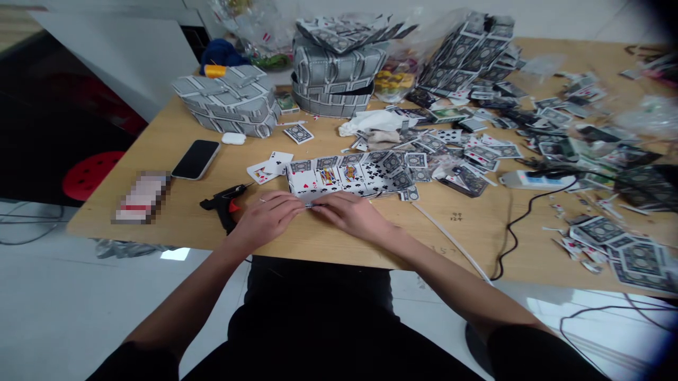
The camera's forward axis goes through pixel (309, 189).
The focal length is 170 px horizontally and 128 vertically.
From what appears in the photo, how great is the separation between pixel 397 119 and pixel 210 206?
1.792 feet

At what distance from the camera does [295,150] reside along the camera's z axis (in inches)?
17.65

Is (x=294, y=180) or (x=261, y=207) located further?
(x=294, y=180)

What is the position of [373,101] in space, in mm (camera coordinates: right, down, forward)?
(207, -382, 540)

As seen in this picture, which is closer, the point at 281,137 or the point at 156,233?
the point at 156,233

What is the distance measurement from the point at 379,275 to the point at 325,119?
588 millimetres

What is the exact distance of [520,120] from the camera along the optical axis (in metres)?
0.491

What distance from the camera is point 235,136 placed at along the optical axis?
0.449 m

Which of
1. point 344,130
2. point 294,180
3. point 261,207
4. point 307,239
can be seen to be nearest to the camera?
point 261,207

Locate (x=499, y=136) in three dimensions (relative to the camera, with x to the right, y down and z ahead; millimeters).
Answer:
(573, -214, 499)

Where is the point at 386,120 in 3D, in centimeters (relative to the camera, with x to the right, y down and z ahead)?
(21.2, -25.0, 45.4)

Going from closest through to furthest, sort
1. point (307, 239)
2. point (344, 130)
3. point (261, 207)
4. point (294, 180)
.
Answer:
1. point (261, 207)
2. point (307, 239)
3. point (294, 180)
4. point (344, 130)

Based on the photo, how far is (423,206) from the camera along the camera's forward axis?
387 millimetres

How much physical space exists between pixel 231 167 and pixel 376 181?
0.368 meters

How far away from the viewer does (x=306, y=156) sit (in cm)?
44.4

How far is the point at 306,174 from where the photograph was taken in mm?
412

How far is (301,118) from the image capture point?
1.672ft

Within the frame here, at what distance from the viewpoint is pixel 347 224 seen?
269mm

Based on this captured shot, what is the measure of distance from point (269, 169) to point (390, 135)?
319mm

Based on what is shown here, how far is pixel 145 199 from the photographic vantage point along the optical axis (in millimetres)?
398

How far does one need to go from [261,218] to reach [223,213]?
14.0 cm

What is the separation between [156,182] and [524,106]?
1.092 m

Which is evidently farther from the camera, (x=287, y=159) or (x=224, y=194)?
(x=287, y=159)
